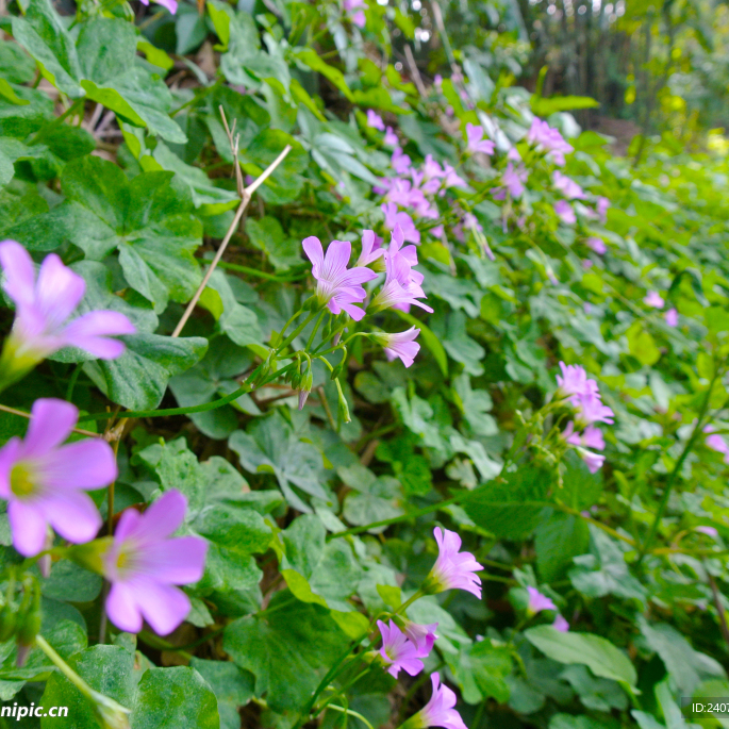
Of the flower cluster seen at (x=582, y=413) and the purple flower seen at (x=50, y=479), which is a longer way from the camera?
The flower cluster is more distant.
Give me a length estimate for the flower cluster seen at (x=582, y=413). In m, please. A rough figure will do.
Best guess, 0.05 m.
How long would a straight line from the flower cluster seen at (x=582, y=413) to the purple flower seen at (x=50, y=479) be (m)? A rough figure will do.
They're about 0.24 m apart.
